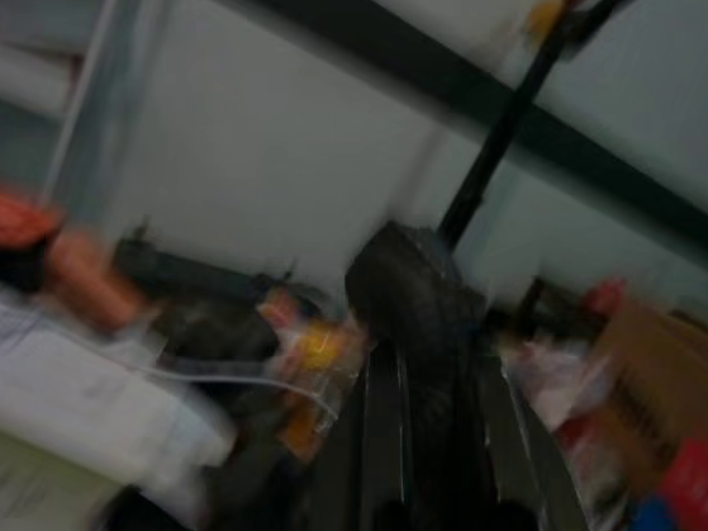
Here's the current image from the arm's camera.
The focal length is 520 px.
what is distance of pixel 126,513 to the camera
Answer: 213 millimetres
what is distance of pixel 343,356 to the camera
Answer: 387 millimetres
what is distance of pixel 428,380 to the camera
Answer: 88 millimetres
what is distance of pixel 275,375 to the camera
Answer: 361 millimetres
what is distance of pixel 105,379 to the camera
Answer: 235 millimetres
